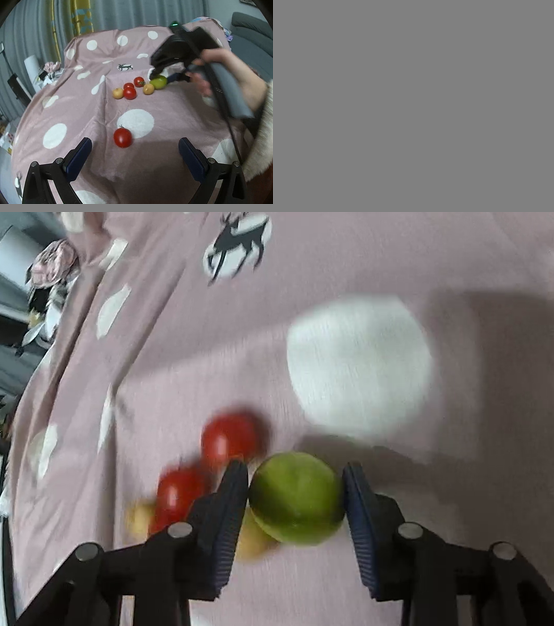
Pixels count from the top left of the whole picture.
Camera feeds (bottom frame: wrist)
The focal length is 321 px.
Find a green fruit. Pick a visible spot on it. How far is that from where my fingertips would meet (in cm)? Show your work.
Where the fingertips would meet: at (300, 477), depth: about 12.9 cm
Green fruit: at (297, 498), depth: about 9.9 cm
Forward = object depth - fingertip depth = 9.9 - 12.9 = -3.0 cm
Right of the fingertips: about -0.1 cm
Down from the fingertips: about -0.1 cm
Total distance = sqrt(forward^2 + right^2 + down^2) = sqrt((-3.0)^2 + (-0.1)^2 + (-0.1)^2) = 3.0 cm
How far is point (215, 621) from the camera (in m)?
0.128
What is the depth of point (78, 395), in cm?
28.3
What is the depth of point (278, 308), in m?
0.185
